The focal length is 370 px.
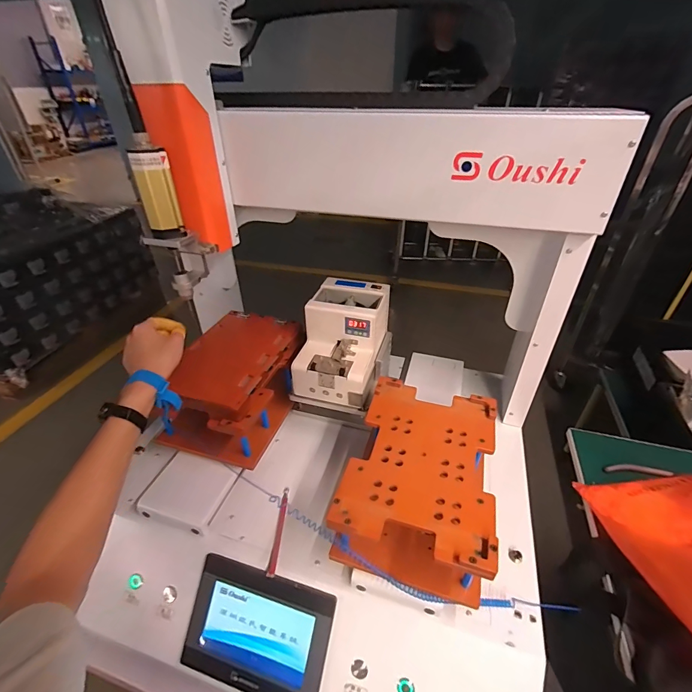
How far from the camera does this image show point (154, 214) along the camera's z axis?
51.4 cm

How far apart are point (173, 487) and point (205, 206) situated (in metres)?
0.448

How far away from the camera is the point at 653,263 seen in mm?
1431

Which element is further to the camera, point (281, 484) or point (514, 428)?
point (514, 428)

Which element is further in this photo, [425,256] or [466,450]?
[425,256]

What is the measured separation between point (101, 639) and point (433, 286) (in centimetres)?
223.6

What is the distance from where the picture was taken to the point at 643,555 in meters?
0.466

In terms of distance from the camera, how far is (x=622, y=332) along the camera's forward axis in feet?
5.222

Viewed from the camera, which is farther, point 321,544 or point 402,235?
point 402,235

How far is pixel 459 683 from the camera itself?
44.6 cm

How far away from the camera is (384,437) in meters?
0.537

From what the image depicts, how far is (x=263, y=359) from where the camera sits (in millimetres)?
622

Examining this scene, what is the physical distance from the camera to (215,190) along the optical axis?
56.6 cm

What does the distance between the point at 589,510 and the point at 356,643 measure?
0.390m

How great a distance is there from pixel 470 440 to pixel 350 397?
0.201 metres

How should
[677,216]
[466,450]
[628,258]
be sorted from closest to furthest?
1. [466,450]
2. [677,216]
3. [628,258]

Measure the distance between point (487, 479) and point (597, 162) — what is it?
0.488 metres

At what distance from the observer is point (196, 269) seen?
64.3cm

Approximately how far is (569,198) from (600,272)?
115.4 centimetres

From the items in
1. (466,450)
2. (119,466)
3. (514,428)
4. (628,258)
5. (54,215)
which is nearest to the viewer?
(119,466)

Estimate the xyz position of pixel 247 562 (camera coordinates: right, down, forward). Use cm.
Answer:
(-14.1, 31.1, 52.6)

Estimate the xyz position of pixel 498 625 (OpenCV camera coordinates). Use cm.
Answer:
(19.1, 35.1, 46.0)

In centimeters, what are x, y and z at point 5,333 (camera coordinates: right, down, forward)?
(-149.5, -5.4, 160.7)
